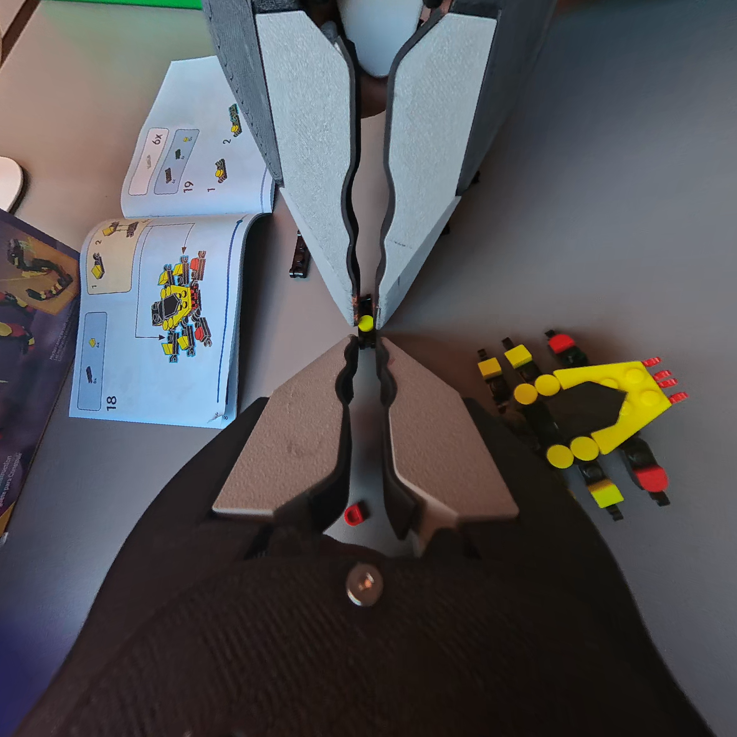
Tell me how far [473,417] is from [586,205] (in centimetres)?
14.1

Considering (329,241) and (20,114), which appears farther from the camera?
(20,114)

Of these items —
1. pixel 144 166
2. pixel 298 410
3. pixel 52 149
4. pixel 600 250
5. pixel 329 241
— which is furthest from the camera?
pixel 52 149

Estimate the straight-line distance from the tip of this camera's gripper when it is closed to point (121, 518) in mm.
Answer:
154

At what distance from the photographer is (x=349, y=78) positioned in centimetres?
8.9

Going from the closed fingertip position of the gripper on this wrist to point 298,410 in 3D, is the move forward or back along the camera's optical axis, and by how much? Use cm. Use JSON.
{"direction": "back", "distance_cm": 6.3}

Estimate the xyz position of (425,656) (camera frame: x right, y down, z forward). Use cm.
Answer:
(0.8, 4.0, 4.3)

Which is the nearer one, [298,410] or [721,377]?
[298,410]

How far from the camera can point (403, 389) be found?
0.098 m

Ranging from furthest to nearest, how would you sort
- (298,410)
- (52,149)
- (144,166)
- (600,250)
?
(52,149), (144,166), (600,250), (298,410)

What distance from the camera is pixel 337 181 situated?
105mm

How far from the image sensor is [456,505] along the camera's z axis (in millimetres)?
66

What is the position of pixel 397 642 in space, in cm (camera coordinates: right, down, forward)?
(0.4, 3.9, 4.4)

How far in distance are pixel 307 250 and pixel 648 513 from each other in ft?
0.644

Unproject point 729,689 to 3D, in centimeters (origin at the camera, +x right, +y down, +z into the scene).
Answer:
(12.4, 11.1, 10.6)

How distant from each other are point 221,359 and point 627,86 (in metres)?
0.258

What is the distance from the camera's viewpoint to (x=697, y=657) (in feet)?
0.360

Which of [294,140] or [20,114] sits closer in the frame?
[294,140]

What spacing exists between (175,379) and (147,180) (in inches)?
5.46

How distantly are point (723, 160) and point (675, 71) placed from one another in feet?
0.196

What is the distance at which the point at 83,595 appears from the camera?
0.490 ft

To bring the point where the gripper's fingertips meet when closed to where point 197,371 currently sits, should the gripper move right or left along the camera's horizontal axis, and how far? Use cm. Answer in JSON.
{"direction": "left", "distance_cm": 8.7}

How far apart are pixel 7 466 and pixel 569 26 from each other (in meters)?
0.394

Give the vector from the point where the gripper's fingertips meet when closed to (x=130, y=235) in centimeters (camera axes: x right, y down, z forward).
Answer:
(-13.3, -5.9, 2.1)

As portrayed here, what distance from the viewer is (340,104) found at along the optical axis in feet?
0.302

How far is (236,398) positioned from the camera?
0.514 feet

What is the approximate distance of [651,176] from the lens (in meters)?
0.153
